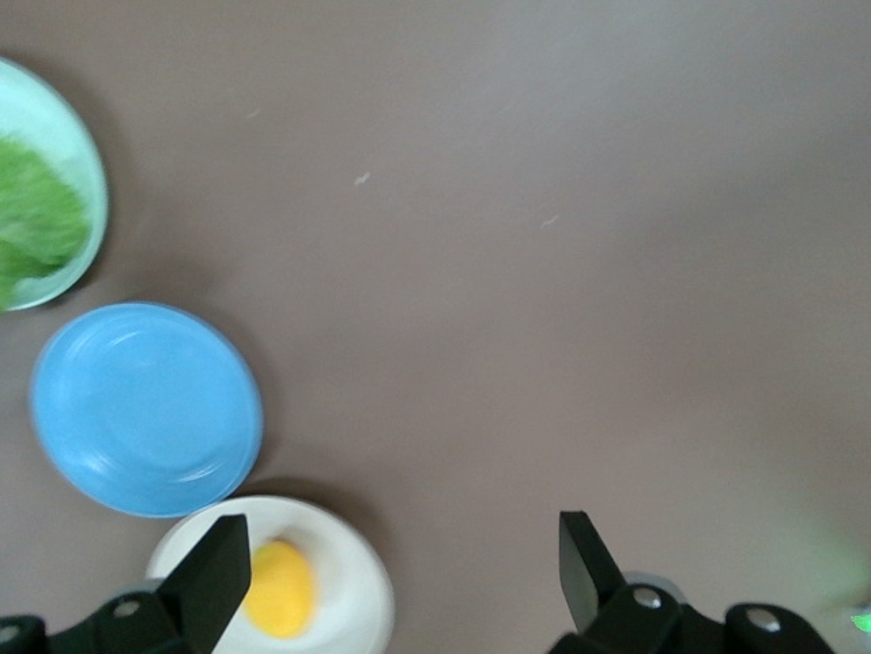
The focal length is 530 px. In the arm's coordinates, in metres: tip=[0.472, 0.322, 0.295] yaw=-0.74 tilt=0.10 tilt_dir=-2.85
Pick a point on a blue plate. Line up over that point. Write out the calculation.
Blue plate: at (146, 398)
Going straight down, the gripper lands at: (441, 326)
Error right in the image ≈ -0.265 m
Error up in the image ≈ -0.060 m
Image right, in the arm's axes = (cos(yaw), sin(yaw)) = (cos(-0.74), sin(-0.74)) = (0.738, -0.674)
Image up, in the arm's axes = (-sin(yaw), cos(yaw)) = (0.674, 0.738)
Move = error right * image right + error up * image up = -0.265 * (0.738, -0.674) + (-0.060) * (0.674, 0.738) = (-0.236, 0.134) m
Goal = tip + move = (0.472, 0.322) + (-0.236, 0.134) = (0.236, 0.456) m
Distance to move = sqrt((-0.236)^2 + 0.134^2) = 0.271 m
Already lined up (within 0.02 m)? 0.271 >= 0.02, so no
